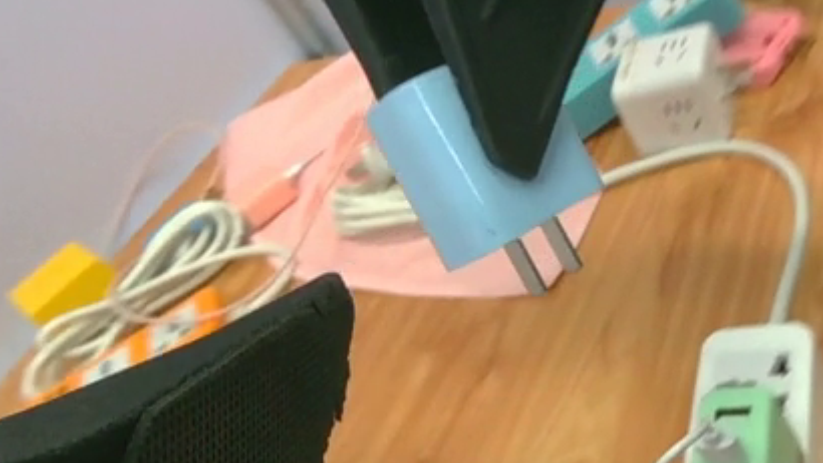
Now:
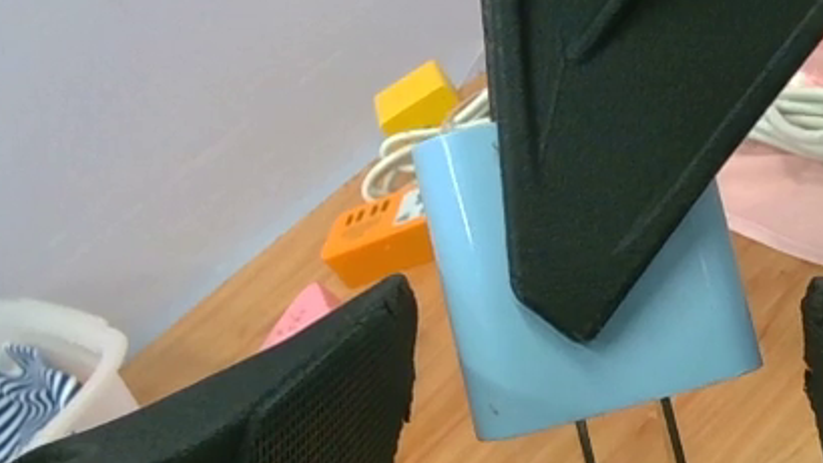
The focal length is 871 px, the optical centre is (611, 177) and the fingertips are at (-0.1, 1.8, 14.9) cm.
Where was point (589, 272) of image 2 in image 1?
[527, 136]
